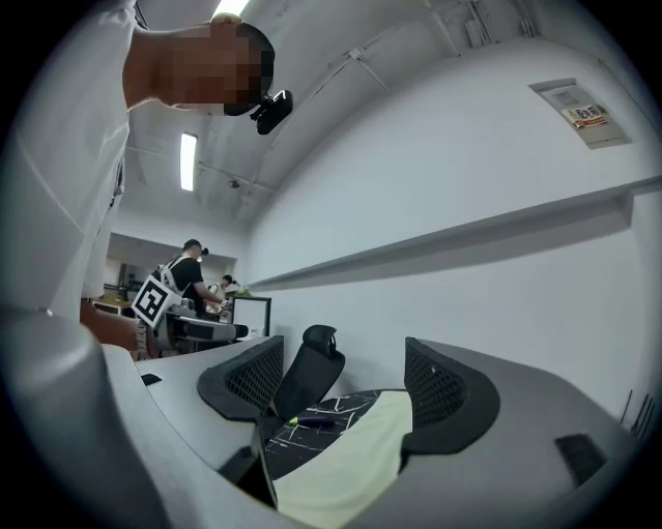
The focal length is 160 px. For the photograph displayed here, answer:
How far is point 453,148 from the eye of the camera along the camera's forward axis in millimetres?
558

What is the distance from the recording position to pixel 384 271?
0.950 m

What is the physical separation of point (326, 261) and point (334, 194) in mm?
583

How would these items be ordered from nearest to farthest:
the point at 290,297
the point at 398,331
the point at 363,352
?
the point at 398,331
the point at 363,352
the point at 290,297

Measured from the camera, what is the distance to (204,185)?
8.240 feet

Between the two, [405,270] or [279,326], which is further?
[279,326]

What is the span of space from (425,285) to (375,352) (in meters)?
0.531

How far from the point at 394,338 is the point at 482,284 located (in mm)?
552

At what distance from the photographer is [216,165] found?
2050mm

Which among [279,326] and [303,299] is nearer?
[303,299]

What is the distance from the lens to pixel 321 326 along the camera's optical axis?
3.344 feet

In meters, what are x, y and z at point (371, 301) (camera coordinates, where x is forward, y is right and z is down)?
(0.996, 0.265, 0.247)

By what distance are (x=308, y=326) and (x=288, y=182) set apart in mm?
2054

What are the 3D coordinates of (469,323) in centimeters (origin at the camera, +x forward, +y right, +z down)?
(53.9, 62.8, 27.3)

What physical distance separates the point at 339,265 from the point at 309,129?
1.701 metres

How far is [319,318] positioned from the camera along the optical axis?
139.3 centimetres

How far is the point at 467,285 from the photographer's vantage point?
1.895 ft

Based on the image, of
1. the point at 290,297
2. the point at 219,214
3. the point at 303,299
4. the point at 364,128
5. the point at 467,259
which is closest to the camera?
the point at 467,259

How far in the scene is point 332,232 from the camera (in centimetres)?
119.4

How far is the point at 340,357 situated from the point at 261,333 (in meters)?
0.912

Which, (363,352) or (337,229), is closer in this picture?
(363,352)

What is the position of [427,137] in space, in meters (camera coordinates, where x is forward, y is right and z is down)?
(0.668, 0.557, -0.752)

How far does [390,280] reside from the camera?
0.912 metres
